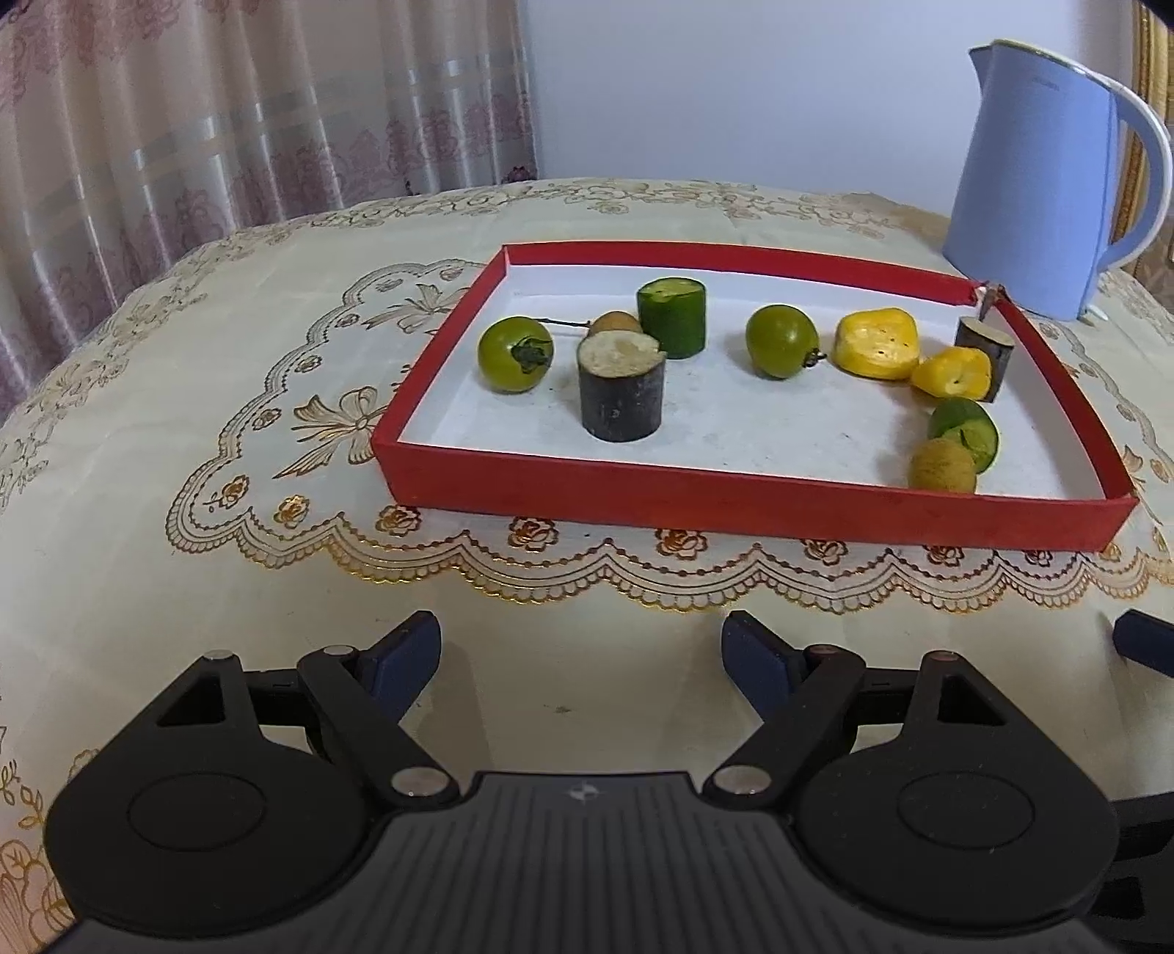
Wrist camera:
required jaw opening for the green round fruit at <515, 349> ... 33mm
